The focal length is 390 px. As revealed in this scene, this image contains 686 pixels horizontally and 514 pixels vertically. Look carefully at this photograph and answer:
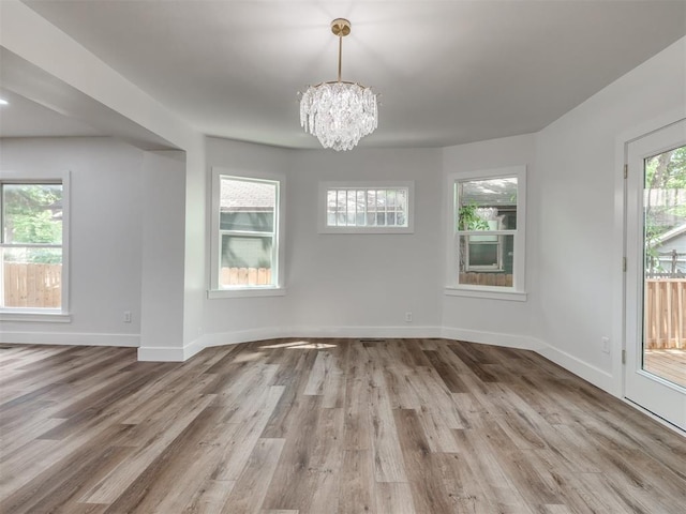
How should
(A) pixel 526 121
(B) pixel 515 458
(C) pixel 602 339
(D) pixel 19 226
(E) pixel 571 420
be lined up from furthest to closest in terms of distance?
1. (D) pixel 19 226
2. (A) pixel 526 121
3. (C) pixel 602 339
4. (E) pixel 571 420
5. (B) pixel 515 458

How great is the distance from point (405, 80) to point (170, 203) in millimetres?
2692

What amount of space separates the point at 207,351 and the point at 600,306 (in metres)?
4.02

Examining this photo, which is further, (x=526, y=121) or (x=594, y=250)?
(x=526, y=121)

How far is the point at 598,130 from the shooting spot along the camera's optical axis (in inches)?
136

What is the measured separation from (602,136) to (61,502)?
4.45 meters

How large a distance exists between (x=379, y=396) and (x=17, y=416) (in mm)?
2616

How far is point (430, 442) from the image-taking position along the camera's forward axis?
240 centimetres

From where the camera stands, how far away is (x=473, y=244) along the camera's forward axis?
5090mm

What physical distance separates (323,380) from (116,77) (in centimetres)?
298

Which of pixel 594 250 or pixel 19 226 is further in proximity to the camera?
pixel 19 226

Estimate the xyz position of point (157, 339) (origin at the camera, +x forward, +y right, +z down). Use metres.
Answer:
(4.21, -1.99, 0.89)

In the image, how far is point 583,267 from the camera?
12.1ft

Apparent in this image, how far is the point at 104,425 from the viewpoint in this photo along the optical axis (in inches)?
103

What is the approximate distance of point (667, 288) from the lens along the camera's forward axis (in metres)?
2.77

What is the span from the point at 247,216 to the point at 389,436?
11.2ft

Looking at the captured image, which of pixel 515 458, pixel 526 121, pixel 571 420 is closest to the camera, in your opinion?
pixel 515 458

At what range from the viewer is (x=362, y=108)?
240 cm

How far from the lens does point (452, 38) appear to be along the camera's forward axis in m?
2.49

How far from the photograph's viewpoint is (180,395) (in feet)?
10.4

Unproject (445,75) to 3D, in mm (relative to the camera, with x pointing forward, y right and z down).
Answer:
(3047, 793, -1408)

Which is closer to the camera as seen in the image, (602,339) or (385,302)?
(602,339)

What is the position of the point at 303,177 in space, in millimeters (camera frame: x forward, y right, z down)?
(5309, -528, -1078)
